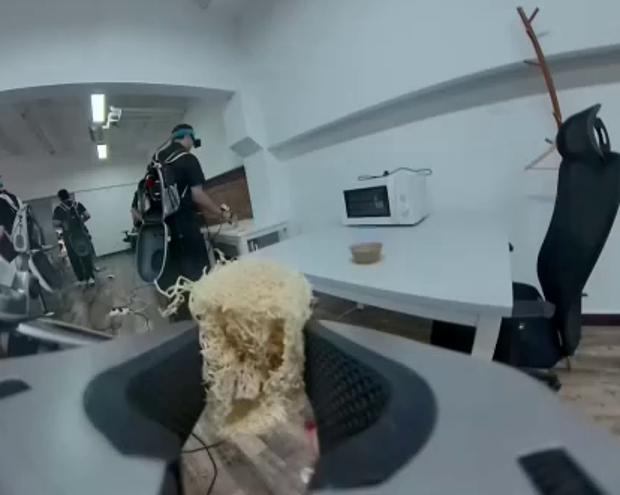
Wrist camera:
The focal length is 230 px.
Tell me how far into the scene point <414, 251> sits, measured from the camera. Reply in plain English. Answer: In this image, the depth of point <414, 251> is roughly 78.5 centimetres.
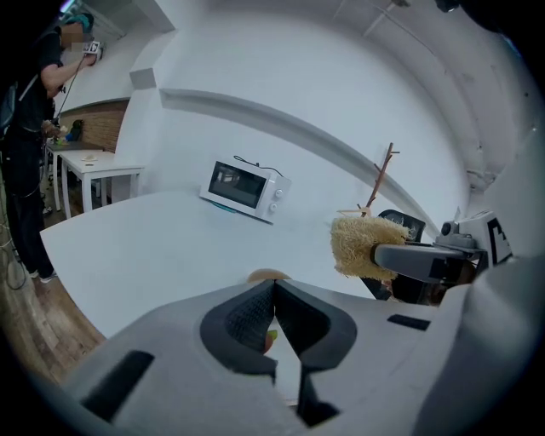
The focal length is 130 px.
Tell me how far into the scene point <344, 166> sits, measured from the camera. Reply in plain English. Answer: In this image, the depth of point <344, 166> is roughly 102.8 centimetres.
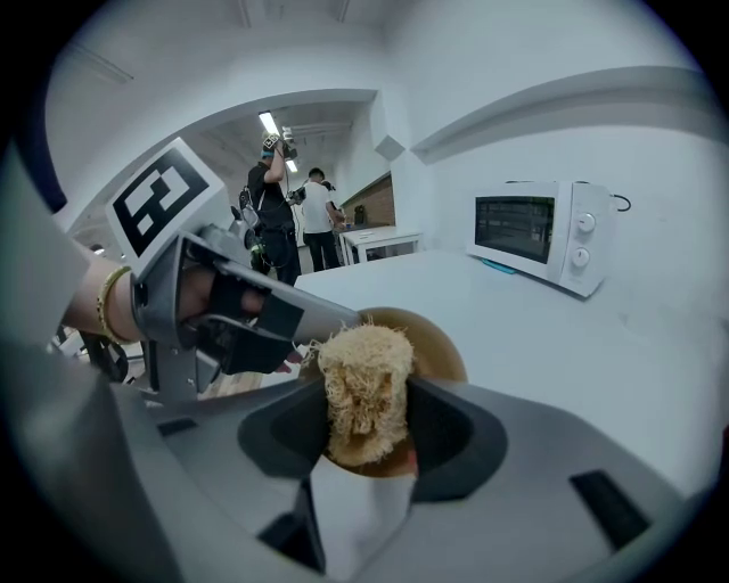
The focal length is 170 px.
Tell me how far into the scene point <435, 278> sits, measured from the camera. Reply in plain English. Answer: In this image, the depth of point <435, 278> is roughly 46.1 centimetres.
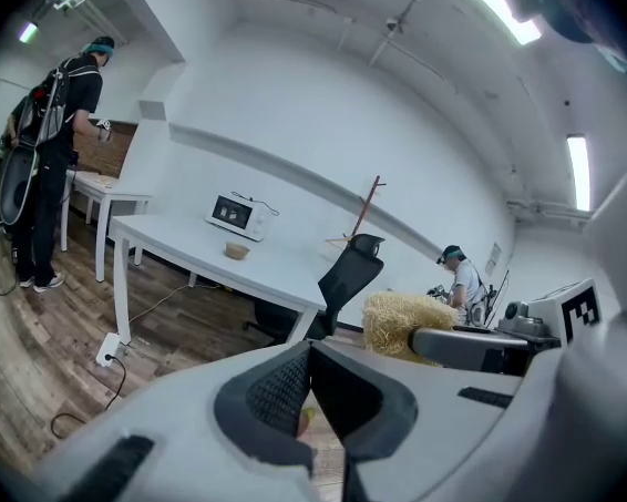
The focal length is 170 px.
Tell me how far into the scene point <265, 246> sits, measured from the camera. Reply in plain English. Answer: In this image, the depth of point <265, 246> is roughly 115.6 centimetres.
